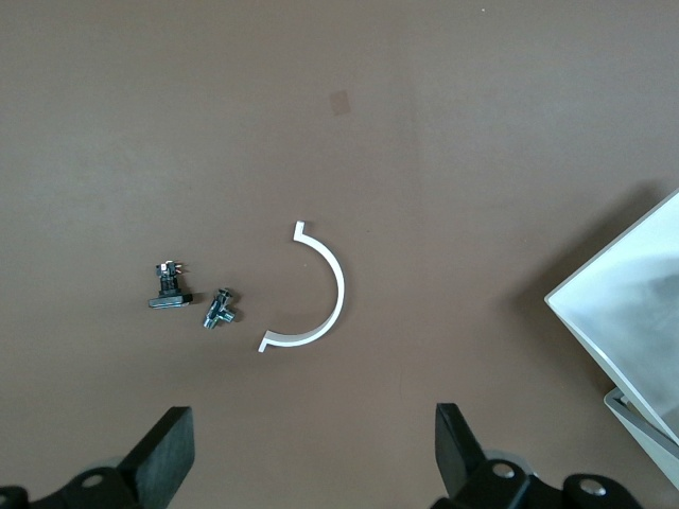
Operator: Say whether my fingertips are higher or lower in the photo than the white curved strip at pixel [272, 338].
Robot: Lower
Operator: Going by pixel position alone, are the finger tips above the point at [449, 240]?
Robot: No
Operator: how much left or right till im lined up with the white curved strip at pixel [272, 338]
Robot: Left: 9.2 centimetres
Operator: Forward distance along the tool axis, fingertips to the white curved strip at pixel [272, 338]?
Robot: Approx. 42.2 centimetres
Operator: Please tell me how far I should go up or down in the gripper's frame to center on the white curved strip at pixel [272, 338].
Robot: Down: 9.0 centimetres
